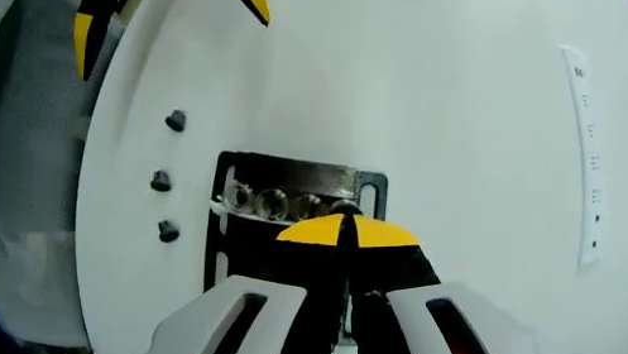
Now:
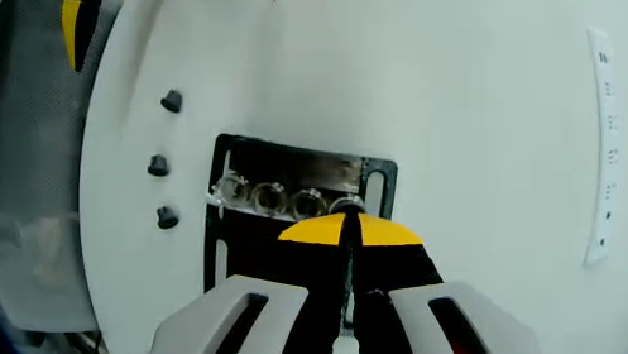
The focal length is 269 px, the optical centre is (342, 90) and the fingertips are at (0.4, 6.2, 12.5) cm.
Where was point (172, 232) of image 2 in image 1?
[173, 246]
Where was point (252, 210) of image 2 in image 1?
[255, 216]
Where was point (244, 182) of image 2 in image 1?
[248, 190]
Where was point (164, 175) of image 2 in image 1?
[167, 189]
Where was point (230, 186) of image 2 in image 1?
[235, 194]
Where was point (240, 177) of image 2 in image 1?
[245, 185]
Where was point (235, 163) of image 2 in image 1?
[239, 174]
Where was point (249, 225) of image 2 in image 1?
[252, 231]
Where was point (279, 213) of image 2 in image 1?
[280, 218]
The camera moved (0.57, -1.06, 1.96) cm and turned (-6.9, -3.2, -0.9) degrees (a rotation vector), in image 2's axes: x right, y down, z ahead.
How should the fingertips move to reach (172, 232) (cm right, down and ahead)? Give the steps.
Same point in image 1: (173, 246)
Lens distortion: too large to triangulate
Estimated depth ≈ 17.0 cm
Right of the camera ≈ -14.4 cm
Down from the camera ≈ 12.0 cm
From the fingertips = (right, down, depth) - fingertips = (-14.4, 12.0, 17.0) - (0.4, 6.2, 12.5) = (-14.8, 5.8, 4.5) cm
Between the fingers? no
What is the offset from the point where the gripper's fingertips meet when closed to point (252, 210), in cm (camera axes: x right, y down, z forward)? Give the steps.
Same point in image 1: (255, 216)
Lens distortion: significant, but it mostly cancels in the depth
With the camera's turn undone = (255, 216) rotated by (6.9, 3.2, 0.9) degrees = (273, 176)
Shift in y = 176 - 210 = -34 px
Pixels from centre = 176 - 90 = 86 px
Depth = (focal length * move down - pixels from centre * move ahead) / shift = (269 * (-1.06) - 86 * 1.96) / (-34) = (-285.14 - 168.56) / (-34) = -453.7 / (-34) = 13.3 cm
Right of the camera ≈ -5.1 cm
Down from the camera ≈ 6.7 cm
From the fingertips = (right, down, depth) - fingertips = (-5.1, 6.7, 13.3) - (0.4, 6.2, 12.5) = (-5.5, 0.5, 0.8) cm
Between the fingers? no
